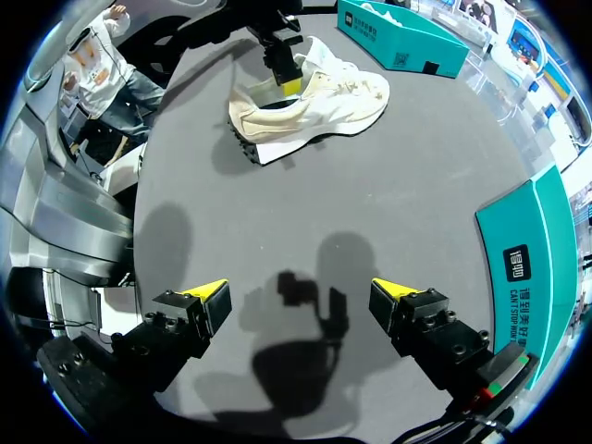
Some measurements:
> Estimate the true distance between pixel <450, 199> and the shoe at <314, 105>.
About 25.9 cm.
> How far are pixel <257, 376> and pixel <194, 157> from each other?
About 37.0 cm.
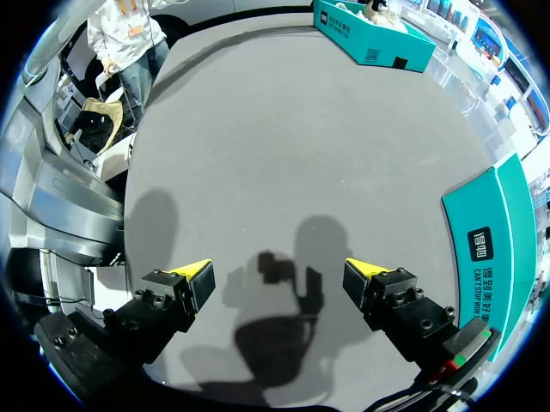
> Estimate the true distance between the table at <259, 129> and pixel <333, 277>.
About 27.0 cm.
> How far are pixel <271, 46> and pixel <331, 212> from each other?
About 52.0 cm.
